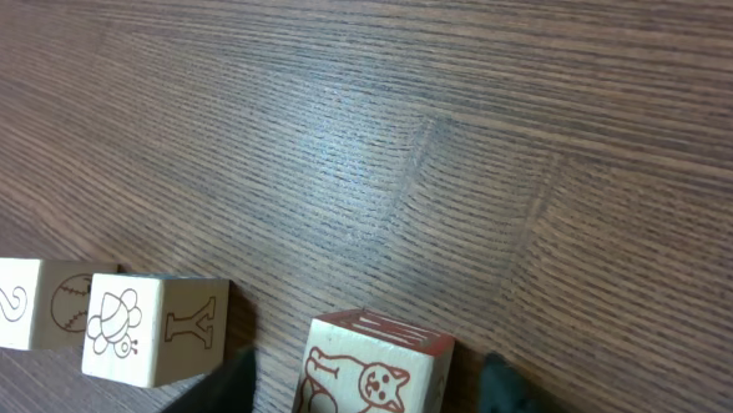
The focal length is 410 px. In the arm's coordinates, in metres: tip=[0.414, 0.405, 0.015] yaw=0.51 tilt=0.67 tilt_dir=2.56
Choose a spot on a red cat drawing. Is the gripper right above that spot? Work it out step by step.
Red cat drawing: pixel (372, 382)
Spot straight below the gripper: (366, 371)
Offset right in the image: about 0.004 m
Offset up in the image: about 0.000 m
Image right, in the arm's axes = (cos(yaw), sin(yaw)) = (cos(0.51), sin(0.51)) = (0.873, 0.488)
Image up, in the arm's axes = (-sin(yaw), cos(yaw)) = (-0.488, 0.873)
Move = offset right * image right + offset up * image up = 0.004 * (0.873, 0.488) + 0.000 * (-0.488, 0.873) = (0.003, 0.002) m
Goal = tip + move = (0.414, 0.405) + (0.003, 0.002) = (0.417, 0.407) m
Distance to move = sqrt(0.003^2 + 0.002^2) = 0.004 m
Lined up (within 0.02 m)? 0.004 < 0.02, so yes
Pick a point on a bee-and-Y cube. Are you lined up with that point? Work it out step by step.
Bee-and-Y cube: pixel (153, 327)
Spot straight below the gripper: (366, 371)
Offset right in the image: about -0.060 m
Offset up in the image: about 0.009 m
Image right, in the arm's axes = (cos(yaw), sin(yaw)) = (cos(0.51), sin(0.51)) = (0.873, 0.488)
Image up, in the arm's axes = (-sin(yaw), cos(yaw)) = (-0.488, 0.873)
Move = offset right * image right + offset up * image up = -0.060 * (0.873, 0.488) + 0.009 * (-0.488, 0.873) = (-0.057, -0.021) m
Goal = tip + move = (0.414, 0.405) + (-0.057, -0.021) = (0.357, 0.384) m
Distance to move = sqrt((-0.057)^2 + (-0.021)^2) = 0.061 m
Lined up (within 0.02 m)? 0.061 >= 0.02, so no
